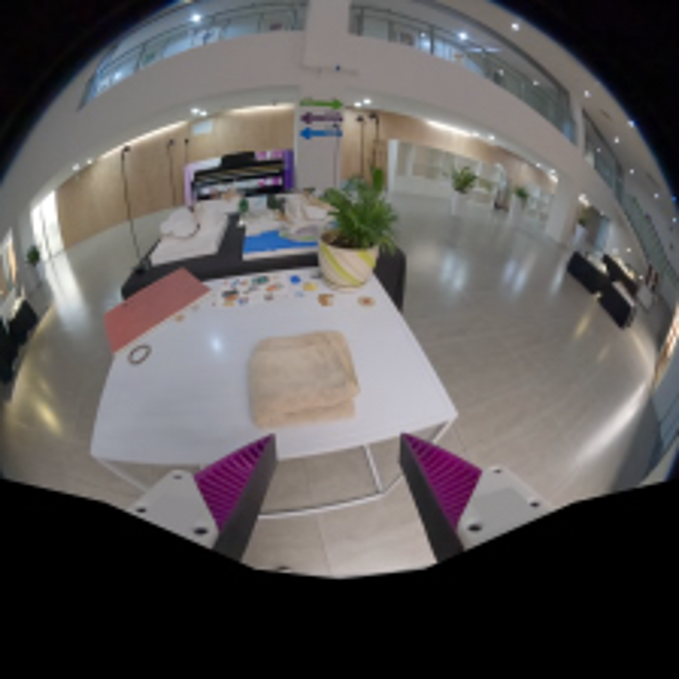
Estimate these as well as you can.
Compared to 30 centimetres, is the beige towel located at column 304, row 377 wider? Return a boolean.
False

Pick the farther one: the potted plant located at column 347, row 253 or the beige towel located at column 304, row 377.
The potted plant

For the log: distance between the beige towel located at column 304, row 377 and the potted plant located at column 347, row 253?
34.5 centimetres

